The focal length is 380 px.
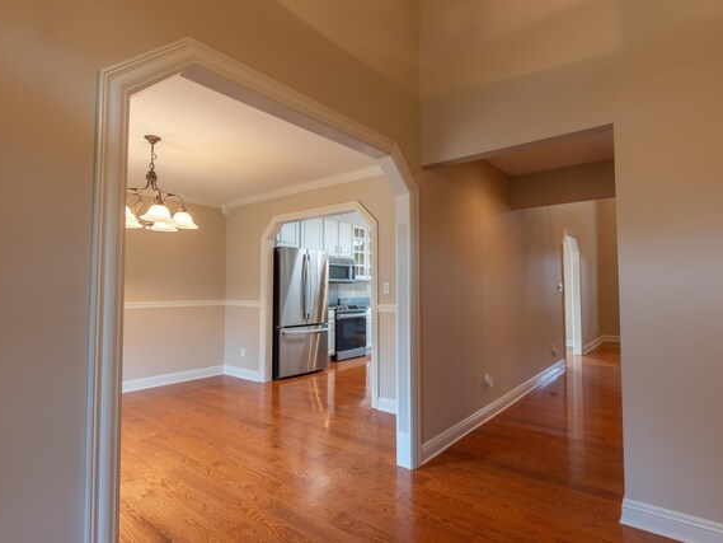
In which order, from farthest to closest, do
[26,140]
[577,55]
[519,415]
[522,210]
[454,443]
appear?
[522,210] → [519,415] → [454,443] → [577,55] → [26,140]

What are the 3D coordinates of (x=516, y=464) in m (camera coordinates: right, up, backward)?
(1.10, -1.38, -2.69)

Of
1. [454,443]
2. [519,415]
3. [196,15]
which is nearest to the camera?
[196,15]

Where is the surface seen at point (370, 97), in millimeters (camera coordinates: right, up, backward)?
(56, 1086, -2376)

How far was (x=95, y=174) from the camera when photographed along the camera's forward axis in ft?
3.89

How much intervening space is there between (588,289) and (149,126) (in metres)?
7.93

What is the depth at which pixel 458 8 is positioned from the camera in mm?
2695

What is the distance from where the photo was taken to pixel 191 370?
5.22 meters

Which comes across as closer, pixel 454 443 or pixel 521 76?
pixel 521 76

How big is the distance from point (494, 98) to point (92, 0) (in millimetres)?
2172

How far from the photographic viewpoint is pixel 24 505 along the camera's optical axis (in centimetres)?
105

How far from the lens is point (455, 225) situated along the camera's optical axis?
124 inches

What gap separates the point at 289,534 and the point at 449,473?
1148 mm

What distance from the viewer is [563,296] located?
19.2 ft

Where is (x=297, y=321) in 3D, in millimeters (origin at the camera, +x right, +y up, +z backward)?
(-894, -698, -5381)

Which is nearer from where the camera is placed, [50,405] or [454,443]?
[50,405]

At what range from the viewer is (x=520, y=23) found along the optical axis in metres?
2.43

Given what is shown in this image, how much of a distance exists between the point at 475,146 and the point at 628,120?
2.81 ft

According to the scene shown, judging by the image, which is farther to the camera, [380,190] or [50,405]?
[380,190]

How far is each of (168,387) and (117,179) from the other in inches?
171

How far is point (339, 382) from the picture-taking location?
508 cm

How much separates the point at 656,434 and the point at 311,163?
3.35m

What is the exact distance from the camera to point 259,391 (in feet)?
15.3
